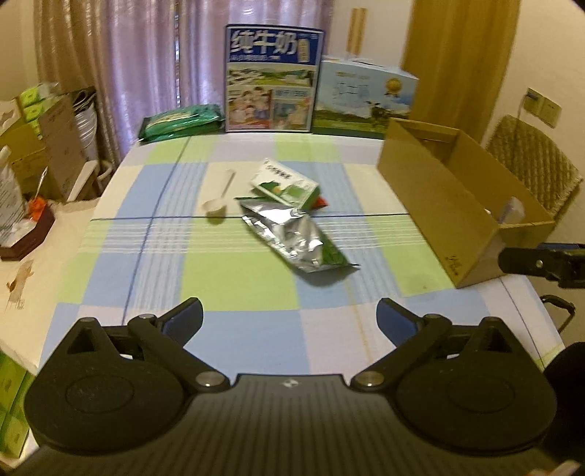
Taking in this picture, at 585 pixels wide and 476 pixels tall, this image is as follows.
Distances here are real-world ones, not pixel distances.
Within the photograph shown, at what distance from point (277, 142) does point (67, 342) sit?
2.062 feet

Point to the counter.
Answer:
(121, 256)

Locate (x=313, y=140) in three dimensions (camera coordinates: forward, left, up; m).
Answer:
(0.662, -0.059, 0.238)

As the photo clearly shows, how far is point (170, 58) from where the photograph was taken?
1.162 meters

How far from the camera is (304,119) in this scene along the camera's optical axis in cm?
65.7

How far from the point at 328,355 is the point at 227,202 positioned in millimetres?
300

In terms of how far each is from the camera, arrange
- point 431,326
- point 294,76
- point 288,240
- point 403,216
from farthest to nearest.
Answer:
point 294,76, point 403,216, point 288,240, point 431,326

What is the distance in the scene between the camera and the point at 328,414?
0.049 m

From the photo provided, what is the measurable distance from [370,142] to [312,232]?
18.21 inches

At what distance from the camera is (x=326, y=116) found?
25.82 inches

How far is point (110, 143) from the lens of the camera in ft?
4.506

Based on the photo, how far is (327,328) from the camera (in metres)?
0.308

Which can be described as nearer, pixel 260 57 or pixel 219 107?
pixel 260 57

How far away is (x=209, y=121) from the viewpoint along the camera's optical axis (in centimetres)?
61.4

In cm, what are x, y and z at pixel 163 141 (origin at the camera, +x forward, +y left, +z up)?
(59.7, 31.5, 23.1)

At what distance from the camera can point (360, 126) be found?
68.4 cm

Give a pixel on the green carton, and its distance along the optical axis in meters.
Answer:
(289, 185), 0.438 meters

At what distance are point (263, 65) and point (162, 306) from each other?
54.0cm

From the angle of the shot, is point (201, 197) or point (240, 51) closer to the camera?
point (201, 197)
